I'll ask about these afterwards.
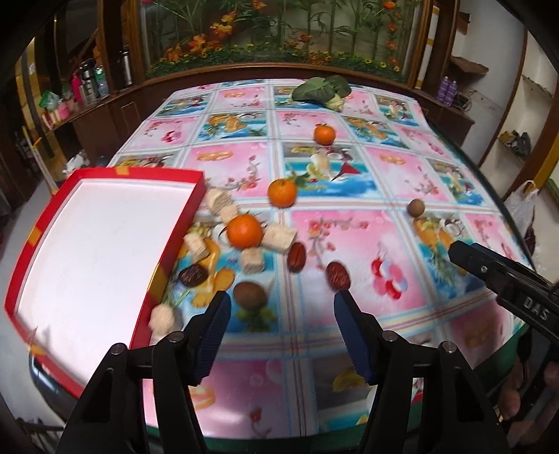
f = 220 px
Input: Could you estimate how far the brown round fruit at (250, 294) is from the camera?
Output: Roughly 0.158 metres from the viewpoint.
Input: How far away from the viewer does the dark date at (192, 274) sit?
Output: 0.168 metres.
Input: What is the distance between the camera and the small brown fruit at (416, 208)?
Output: I'd say 0.235 metres.
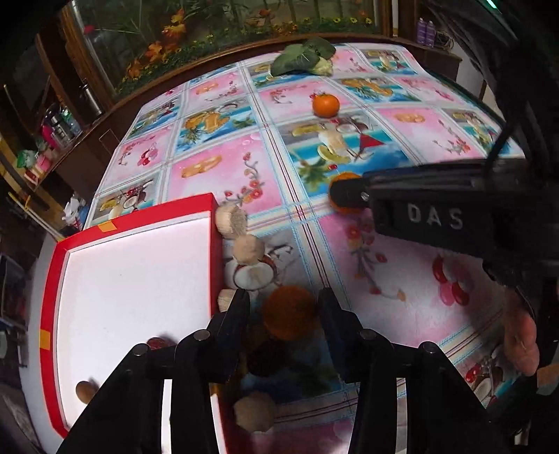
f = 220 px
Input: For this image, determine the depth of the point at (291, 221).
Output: Around 0.179 metres.
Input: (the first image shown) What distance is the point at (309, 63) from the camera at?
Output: 0.965 metres.
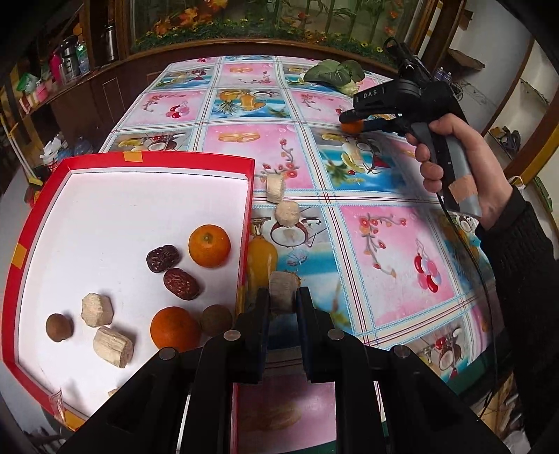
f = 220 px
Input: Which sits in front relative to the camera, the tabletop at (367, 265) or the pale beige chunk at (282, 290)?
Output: The nearer one is the pale beige chunk.
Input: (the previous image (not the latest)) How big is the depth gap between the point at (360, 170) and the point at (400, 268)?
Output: About 0.053 metres.
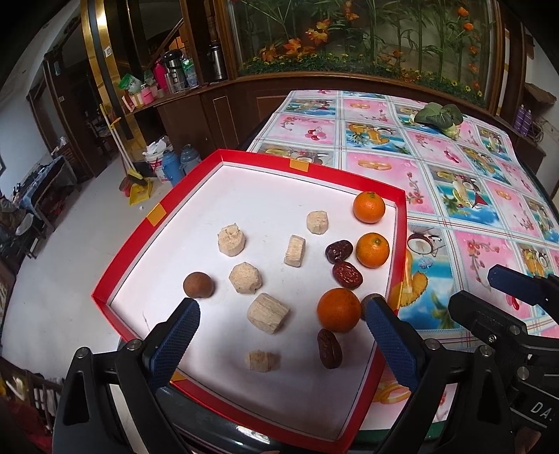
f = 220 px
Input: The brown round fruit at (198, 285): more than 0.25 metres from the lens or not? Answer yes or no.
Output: no
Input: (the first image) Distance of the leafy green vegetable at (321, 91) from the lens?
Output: Roughly 0.407 metres from the viewpoint.
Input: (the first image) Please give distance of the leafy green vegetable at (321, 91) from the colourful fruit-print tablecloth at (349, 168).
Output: Looks like 0.266 metres.
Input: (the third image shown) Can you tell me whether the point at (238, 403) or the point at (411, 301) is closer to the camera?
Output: The point at (238, 403), by the look of it.
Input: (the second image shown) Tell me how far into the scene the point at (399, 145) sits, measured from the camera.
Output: It's 0.205 metres away.
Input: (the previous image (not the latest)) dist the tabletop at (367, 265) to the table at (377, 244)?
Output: ~0.029 metres
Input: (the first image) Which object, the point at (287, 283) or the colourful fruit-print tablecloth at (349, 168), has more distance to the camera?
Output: Looks like the colourful fruit-print tablecloth at (349, 168).
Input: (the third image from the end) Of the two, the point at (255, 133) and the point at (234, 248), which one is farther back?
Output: The point at (255, 133) sits farther back.
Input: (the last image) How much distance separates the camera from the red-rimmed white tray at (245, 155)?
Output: About 0.285 metres from the camera.
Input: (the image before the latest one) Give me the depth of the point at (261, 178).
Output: Roughly 0.225 metres.
